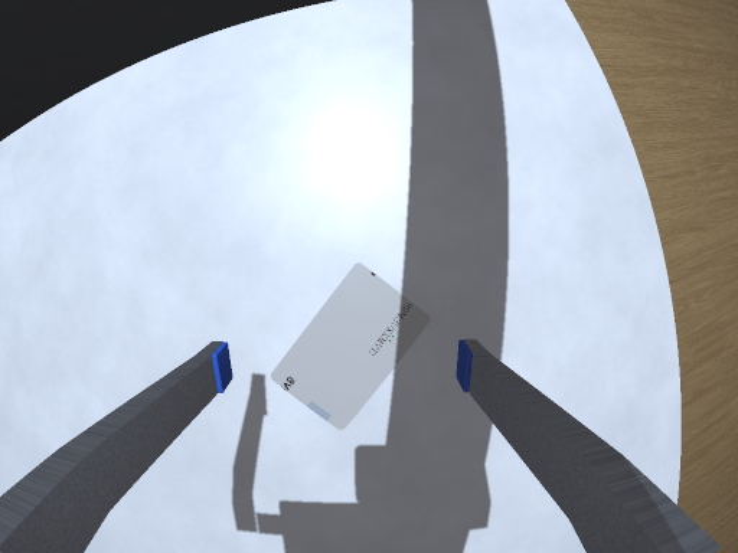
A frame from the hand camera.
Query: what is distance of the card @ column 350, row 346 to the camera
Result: 0.216 m
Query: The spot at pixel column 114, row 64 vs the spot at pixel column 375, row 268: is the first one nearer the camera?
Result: no
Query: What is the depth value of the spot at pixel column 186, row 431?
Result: 0.212 m
